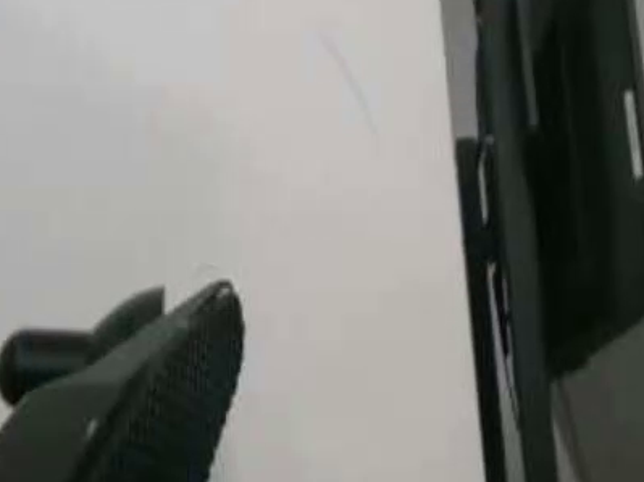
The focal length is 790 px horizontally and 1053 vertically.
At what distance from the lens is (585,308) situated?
3.214 feet

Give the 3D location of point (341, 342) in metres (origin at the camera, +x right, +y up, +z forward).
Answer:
(0.028, -0.090, 0.950)

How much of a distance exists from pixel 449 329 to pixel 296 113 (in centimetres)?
27.5

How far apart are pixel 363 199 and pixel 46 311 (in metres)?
0.375

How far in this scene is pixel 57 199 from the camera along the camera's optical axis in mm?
1014

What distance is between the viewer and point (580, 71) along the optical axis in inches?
38.61

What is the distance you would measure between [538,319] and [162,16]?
22.18 inches

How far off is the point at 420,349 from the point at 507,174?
0.240 meters

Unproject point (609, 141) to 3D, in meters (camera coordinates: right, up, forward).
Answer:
(0.348, 0.091, 0.905)

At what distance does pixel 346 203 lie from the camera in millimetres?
973

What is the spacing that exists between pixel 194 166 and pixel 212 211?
0.048 meters

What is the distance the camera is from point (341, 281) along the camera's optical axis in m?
0.961

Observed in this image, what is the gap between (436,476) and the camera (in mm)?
915

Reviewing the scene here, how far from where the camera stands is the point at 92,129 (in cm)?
102.3

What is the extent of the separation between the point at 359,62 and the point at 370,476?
1.246ft

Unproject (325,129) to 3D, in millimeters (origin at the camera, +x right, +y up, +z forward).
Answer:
(9, 103, 990)

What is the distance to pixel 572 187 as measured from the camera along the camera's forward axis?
100.3 cm

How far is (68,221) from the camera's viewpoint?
100.8 cm
